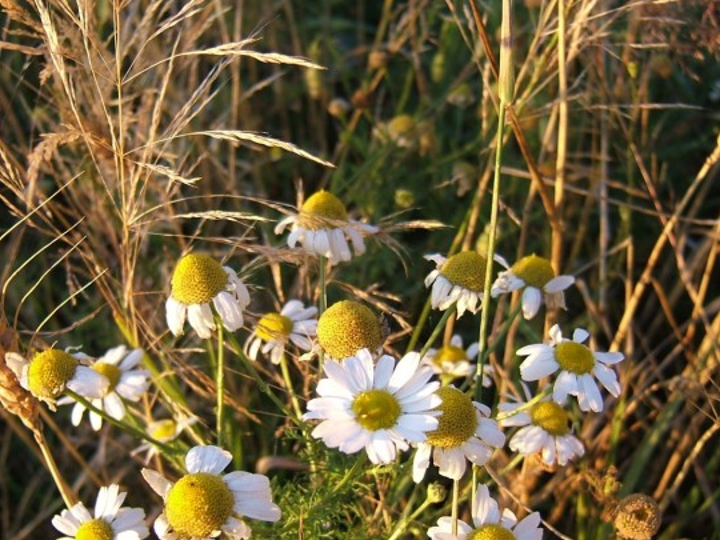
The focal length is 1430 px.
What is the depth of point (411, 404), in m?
0.273
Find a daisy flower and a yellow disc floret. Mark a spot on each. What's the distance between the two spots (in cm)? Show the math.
Daisy flower: pixel (210, 504), depth ~ 27.8 cm
Yellow disc floret: pixel (199, 506), depth ~ 27.7 cm
Difference in the image plane ~ 0.2 cm
Depth difference = 27.8 - 27.7 = 0.1 cm
Distance = sqrt(difference in the image plane**2 + depth difference**2) = sqrt(0.2**2 + 0.1**2) = 0.2 cm
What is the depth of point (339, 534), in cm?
31.4
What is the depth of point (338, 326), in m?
0.285
